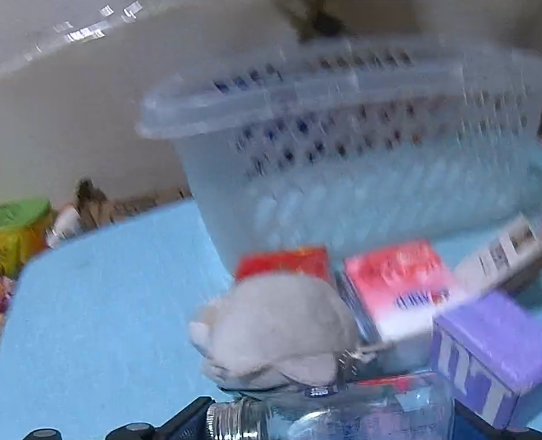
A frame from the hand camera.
Operator: Find a small white-and-dark box and give the pixel.
Robot: x=502, y=254
Operator: At which pixel can you see the grey plush toy, and how far away, in mm?
Robot: x=278, y=332, 157 millimeters
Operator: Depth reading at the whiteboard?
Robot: The camera can't see the whiteboard from here.
